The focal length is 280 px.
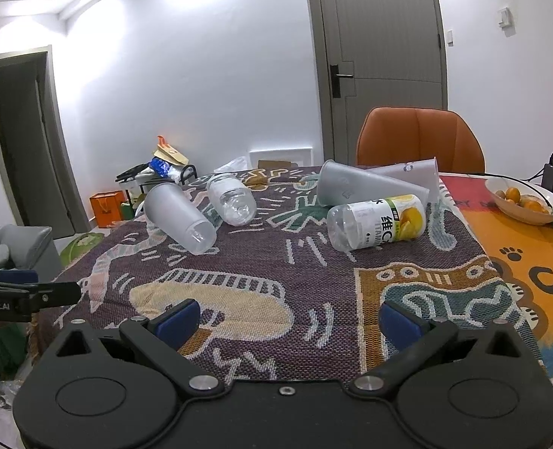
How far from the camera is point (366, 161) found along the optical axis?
0.865 m

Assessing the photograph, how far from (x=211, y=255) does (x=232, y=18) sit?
188.8 cm

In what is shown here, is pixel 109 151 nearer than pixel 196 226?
No

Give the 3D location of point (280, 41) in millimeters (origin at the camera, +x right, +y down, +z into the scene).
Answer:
(12, -1218, 1590)

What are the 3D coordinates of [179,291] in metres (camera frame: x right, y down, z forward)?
(-0.121, 0.083, 0.332)

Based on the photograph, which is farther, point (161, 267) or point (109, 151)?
point (109, 151)

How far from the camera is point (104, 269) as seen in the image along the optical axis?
1.294 feet

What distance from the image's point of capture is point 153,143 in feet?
6.993

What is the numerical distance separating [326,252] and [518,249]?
0.315m

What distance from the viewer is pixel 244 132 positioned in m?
1.942

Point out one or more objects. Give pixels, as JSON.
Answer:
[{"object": "orange mat", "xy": [536, 264]}]

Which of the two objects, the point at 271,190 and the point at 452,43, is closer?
the point at 271,190

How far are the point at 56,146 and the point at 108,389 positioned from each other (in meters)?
3.047

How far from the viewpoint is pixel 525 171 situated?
2.501 ft

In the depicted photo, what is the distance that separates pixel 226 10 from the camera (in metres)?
1.533

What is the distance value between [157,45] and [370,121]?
1.845 meters

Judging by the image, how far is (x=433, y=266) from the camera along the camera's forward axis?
0.305 meters

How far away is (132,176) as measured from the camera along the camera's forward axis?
2028mm
